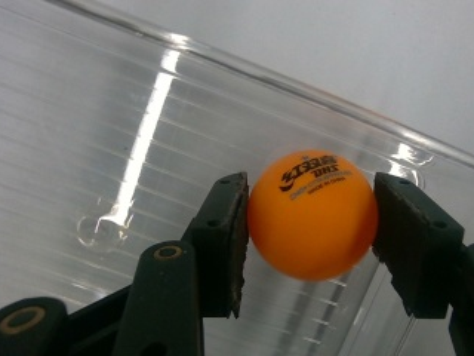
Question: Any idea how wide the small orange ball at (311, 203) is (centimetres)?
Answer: about 3.3 cm

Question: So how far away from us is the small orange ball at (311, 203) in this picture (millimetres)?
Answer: about 76 mm

